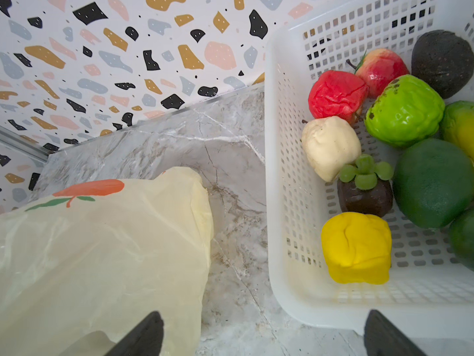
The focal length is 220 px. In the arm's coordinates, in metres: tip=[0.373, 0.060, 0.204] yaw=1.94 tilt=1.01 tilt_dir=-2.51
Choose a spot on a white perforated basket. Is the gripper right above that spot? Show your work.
White perforated basket: at (274, 171)
Going straight down, the gripper lands at: (305, 322)
Offset right in the image ~ -0.018 m
Offset up in the image ~ 0.123 m
Image right, in the arm's axes = (cos(yaw), sin(yaw)) = (cos(1.94), sin(1.94)) = (-0.361, 0.933)
Image up, in the arm's axes = (-sin(yaw), cos(yaw)) = (-0.933, -0.361)
Move = offset right * image right + offset up * image up = -0.018 * (-0.361, 0.933) + 0.123 * (-0.933, -0.361) = (-0.108, -0.061) m
Goal = tip + move = (0.373, 0.060) + (-0.108, -0.061) = (0.265, -0.001) m
Length of the move = sqrt((-0.108)**2 + (-0.061)**2) = 0.124 m
Lined up (within 0.02 m)? 0.124 >= 0.02, so no
